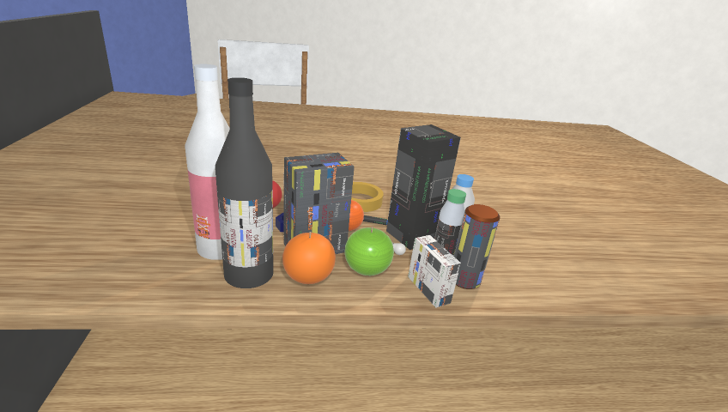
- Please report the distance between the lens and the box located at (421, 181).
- Looks like 69.0 cm.
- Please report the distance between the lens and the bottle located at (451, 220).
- Looks like 68.9 cm.
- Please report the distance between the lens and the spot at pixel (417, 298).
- Looks like 63.7 cm.
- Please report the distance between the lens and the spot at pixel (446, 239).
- Looks like 70.8 cm.
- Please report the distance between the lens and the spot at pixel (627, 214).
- Looks like 98.2 cm.
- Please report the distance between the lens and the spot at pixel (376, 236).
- Looks like 64.8 cm.
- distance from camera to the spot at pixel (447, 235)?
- Close to 70.4 cm.
